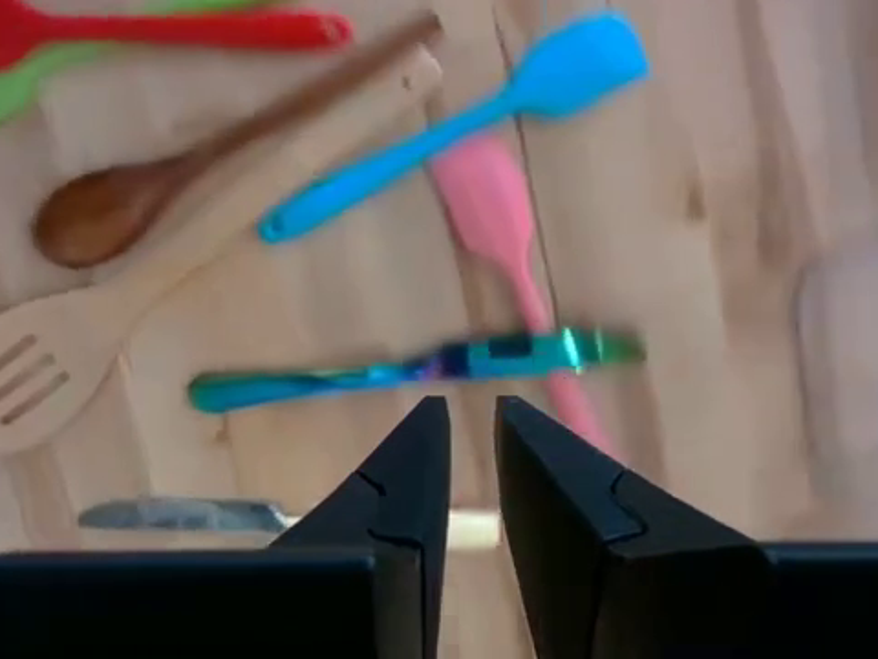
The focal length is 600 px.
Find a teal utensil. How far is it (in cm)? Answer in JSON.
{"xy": [516, 356], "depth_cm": 29.9}
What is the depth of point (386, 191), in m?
0.30
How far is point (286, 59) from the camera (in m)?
0.29
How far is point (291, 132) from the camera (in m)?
0.29
